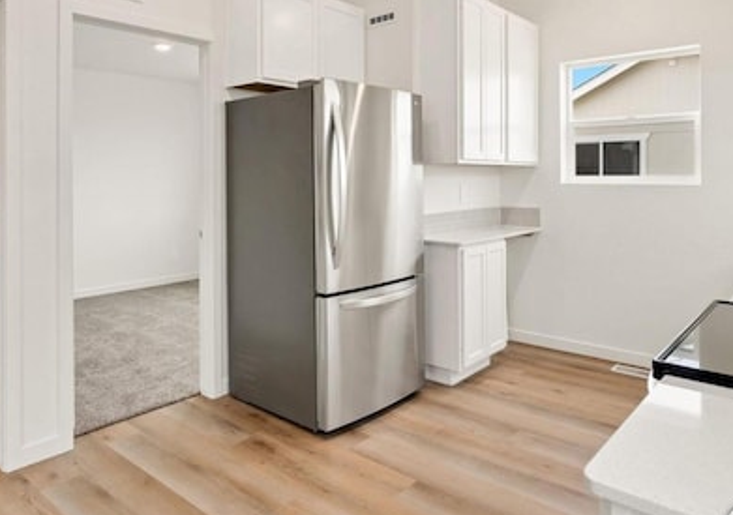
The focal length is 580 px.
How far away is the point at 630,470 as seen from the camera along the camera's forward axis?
830mm

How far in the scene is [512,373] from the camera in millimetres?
3914

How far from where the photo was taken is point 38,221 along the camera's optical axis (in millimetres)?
2594

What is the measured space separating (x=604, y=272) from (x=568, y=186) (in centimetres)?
67

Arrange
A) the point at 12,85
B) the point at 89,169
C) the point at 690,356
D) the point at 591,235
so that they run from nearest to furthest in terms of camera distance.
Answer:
the point at 690,356
the point at 12,85
the point at 591,235
the point at 89,169

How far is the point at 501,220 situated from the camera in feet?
15.1

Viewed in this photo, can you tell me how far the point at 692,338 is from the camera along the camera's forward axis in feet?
4.35

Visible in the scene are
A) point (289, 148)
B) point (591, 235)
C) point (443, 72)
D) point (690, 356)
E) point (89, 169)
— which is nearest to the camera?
point (690, 356)

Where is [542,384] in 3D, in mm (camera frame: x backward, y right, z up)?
(-3722, 1093, -776)

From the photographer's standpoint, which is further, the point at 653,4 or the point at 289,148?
the point at 653,4

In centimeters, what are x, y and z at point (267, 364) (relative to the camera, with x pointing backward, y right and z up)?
(-321, -54, -57)

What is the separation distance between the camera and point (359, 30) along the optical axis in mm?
3716

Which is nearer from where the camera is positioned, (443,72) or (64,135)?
(64,135)

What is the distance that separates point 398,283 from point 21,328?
187cm

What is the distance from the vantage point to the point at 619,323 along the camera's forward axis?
4155mm

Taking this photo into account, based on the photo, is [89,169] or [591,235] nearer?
[591,235]

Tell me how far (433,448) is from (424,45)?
2378 mm

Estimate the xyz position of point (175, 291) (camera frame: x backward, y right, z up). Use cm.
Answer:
(-673, -222, -37)

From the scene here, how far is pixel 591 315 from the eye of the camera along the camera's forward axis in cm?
426

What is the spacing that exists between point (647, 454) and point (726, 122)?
137 inches

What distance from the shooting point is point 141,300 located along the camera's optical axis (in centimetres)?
618

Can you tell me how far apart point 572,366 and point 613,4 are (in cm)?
253

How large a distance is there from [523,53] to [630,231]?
1.48 metres
